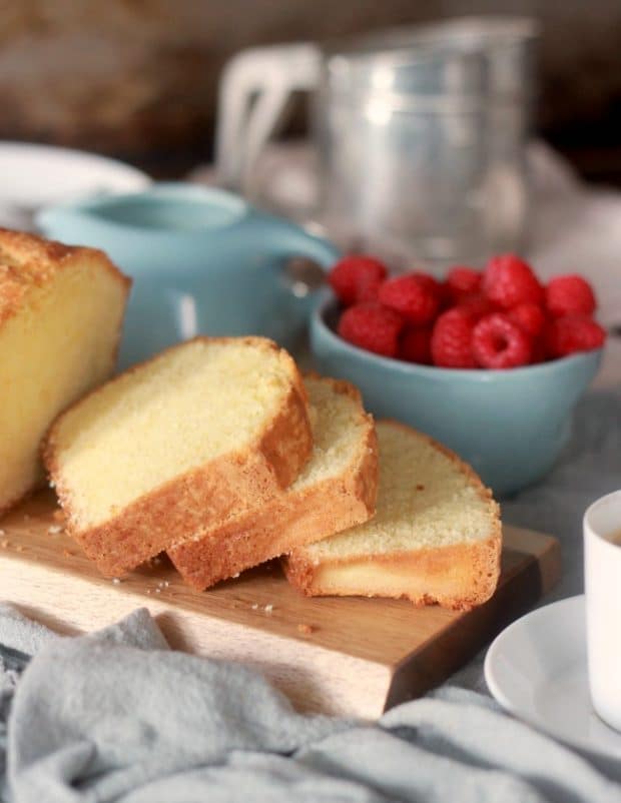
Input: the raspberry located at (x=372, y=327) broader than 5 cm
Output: no
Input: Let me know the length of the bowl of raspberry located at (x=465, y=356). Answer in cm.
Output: approximately 10.9 cm
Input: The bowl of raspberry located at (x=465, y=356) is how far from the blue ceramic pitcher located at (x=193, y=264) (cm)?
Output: approximately 13.9 cm
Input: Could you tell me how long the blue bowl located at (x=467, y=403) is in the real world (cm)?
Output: approximately 10.3 cm
